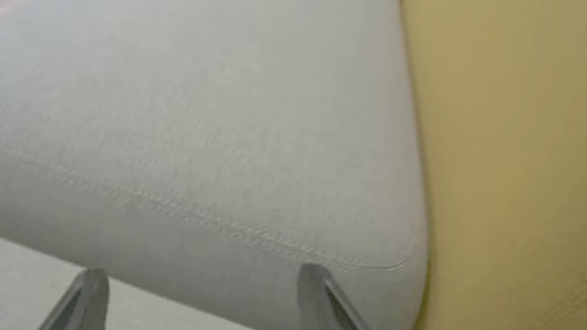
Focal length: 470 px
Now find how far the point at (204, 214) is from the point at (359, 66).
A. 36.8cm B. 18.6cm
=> A
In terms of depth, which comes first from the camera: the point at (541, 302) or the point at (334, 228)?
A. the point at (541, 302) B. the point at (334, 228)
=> A
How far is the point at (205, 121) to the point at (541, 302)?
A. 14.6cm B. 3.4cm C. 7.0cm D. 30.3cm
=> D
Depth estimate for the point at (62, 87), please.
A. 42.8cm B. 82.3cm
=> A
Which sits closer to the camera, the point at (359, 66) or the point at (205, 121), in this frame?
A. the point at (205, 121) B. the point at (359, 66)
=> A
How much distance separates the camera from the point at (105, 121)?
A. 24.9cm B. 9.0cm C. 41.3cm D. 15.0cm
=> C
